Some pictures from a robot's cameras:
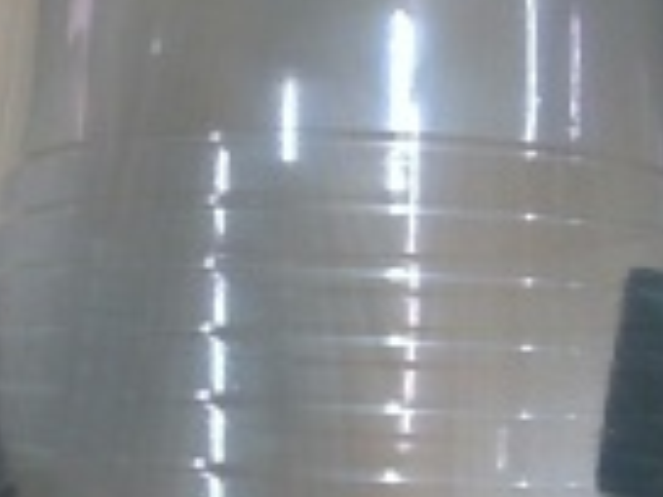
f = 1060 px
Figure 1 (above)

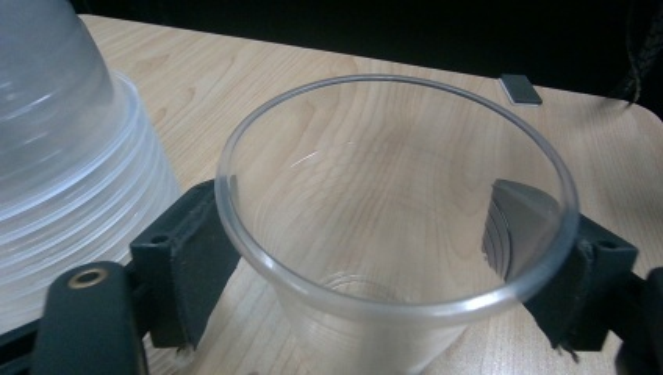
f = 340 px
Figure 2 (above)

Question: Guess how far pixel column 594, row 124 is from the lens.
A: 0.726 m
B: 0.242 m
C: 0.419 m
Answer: B: 0.242 m

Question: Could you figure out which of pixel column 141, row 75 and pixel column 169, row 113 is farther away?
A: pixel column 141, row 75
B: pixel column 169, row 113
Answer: A: pixel column 141, row 75

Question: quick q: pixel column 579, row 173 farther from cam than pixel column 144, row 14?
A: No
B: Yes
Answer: A: No

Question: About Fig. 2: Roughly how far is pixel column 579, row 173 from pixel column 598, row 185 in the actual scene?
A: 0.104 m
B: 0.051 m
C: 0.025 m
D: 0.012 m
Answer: D: 0.012 m

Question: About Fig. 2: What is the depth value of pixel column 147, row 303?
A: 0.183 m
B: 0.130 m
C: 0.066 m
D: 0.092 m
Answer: C: 0.066 m

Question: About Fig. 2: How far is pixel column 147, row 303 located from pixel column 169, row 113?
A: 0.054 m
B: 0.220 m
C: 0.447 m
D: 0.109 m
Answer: B: 0.220 m

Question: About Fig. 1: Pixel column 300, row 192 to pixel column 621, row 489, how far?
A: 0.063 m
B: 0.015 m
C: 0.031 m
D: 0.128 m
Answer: C: 0.031 m

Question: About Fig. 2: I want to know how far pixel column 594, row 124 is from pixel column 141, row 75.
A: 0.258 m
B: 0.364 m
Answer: B: 0.364 m

